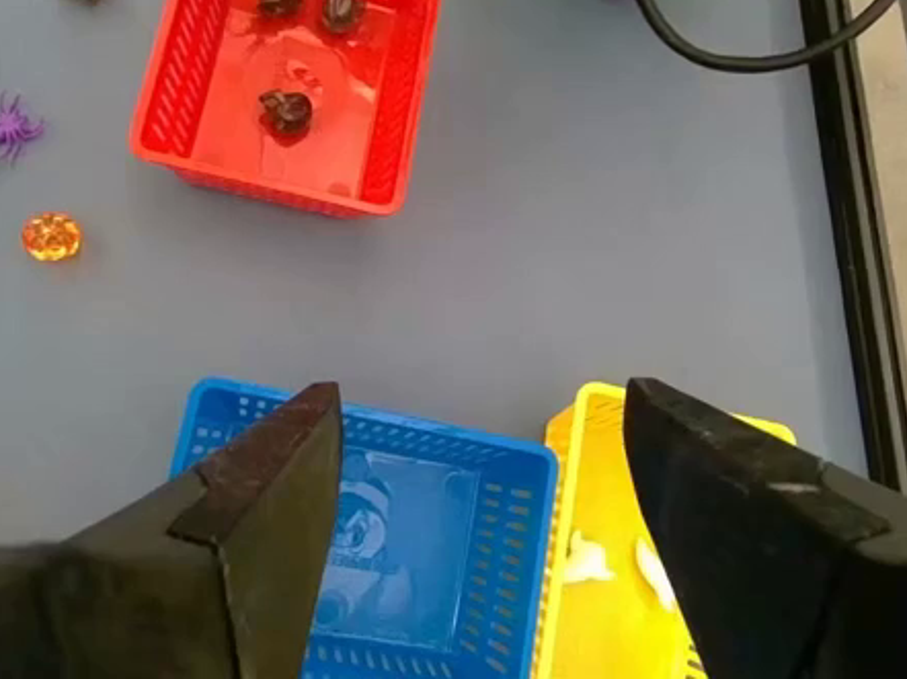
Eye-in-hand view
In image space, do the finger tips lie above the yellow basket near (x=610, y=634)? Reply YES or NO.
YES

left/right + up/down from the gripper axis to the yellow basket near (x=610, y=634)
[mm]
right: 85, down: 212

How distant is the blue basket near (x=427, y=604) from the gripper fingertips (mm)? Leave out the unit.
234

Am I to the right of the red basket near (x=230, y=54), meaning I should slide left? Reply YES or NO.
YES

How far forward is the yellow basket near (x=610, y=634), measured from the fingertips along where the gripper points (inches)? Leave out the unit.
6.1

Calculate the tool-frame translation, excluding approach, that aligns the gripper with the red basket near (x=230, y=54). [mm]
left: 106, up: 57

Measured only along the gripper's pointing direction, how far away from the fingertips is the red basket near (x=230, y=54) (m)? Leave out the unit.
0.264

